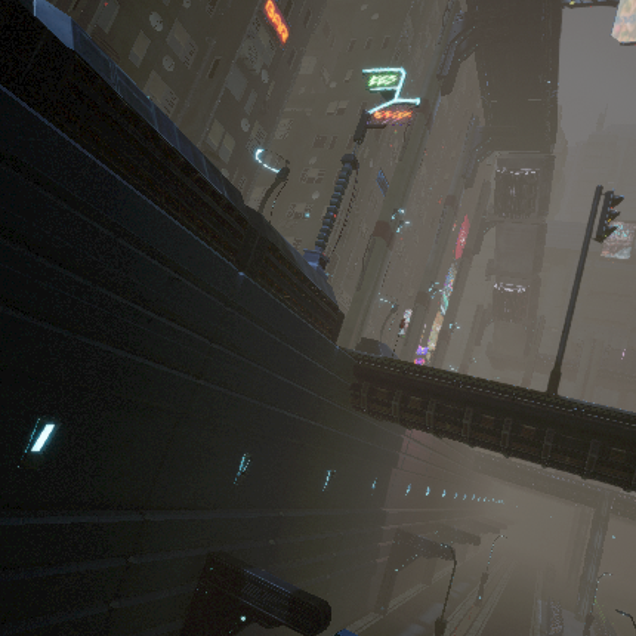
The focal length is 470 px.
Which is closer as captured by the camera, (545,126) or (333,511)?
(333,511)

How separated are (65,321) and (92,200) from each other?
2074 millimetres

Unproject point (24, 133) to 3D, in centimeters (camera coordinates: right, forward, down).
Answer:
(-418, 743, -260)

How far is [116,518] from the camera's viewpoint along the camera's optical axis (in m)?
9.81

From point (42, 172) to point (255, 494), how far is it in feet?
33.7

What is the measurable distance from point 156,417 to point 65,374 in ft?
8.35

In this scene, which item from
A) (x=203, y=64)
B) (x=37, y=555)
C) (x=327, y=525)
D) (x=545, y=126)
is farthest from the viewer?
(x=545, y=126)

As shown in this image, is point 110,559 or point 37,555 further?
point 110,559

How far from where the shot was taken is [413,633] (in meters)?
24.6

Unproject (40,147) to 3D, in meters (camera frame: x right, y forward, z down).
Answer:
(-4.08, 7.64, -2.49)

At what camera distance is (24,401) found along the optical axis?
8135mm

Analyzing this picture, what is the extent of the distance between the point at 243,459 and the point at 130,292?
628cm

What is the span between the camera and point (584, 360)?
55.6 meters

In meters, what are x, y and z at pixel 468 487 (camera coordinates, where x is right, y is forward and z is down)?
(16.09, 48.14, 18.18)

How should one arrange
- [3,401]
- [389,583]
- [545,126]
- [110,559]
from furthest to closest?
[545,126]
[389,583]
[110,559]
[3,401]

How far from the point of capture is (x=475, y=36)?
1312 inches

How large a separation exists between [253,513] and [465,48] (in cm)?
3332

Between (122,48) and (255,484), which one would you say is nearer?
(255,484)

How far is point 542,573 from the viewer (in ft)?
201

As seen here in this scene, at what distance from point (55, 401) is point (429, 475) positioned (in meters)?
28.4

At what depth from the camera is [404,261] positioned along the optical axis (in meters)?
51.5

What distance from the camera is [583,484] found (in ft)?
138

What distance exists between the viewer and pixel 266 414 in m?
13.8
